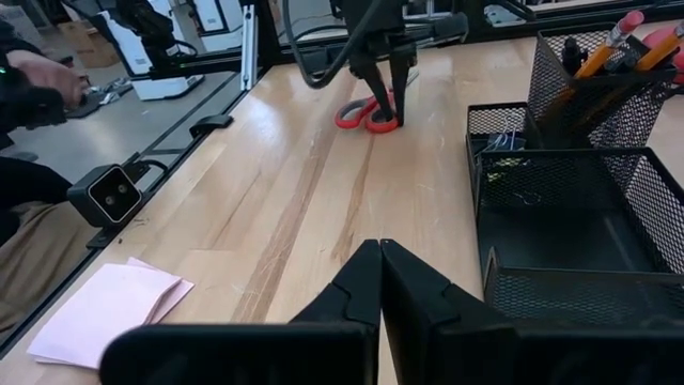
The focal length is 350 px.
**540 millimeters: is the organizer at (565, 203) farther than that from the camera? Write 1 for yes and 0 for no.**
0

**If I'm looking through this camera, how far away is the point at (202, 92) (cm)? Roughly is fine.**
I'd estimate 289 centimeters.

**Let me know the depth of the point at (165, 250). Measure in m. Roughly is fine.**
The depth is 0.30 meters.

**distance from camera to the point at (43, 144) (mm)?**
It's 2607 millimeters away.

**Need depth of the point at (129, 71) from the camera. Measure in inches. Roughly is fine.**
Looks like 116 inches.

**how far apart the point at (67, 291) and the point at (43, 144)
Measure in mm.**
About 3136 millimeters.

